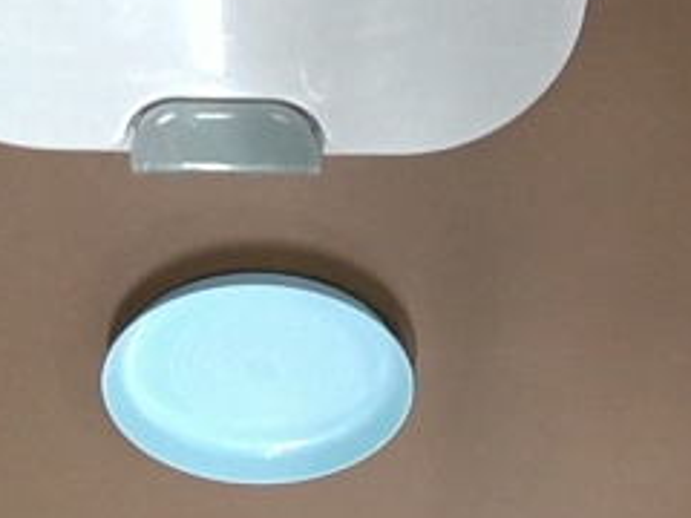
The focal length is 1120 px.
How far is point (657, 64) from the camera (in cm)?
57.6
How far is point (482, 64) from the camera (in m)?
0.382
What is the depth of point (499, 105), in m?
0.394
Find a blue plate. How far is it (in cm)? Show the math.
Location: (251, 375)
Opposite edges: (105, 378), (413, 378)
Apparent span = 413 - 105 = 308 px
Physical span ≈ 18.5 cm
Depth = focal length * physical span / apparent span = 1120 * 18.5 / 308 = 67.3 cm
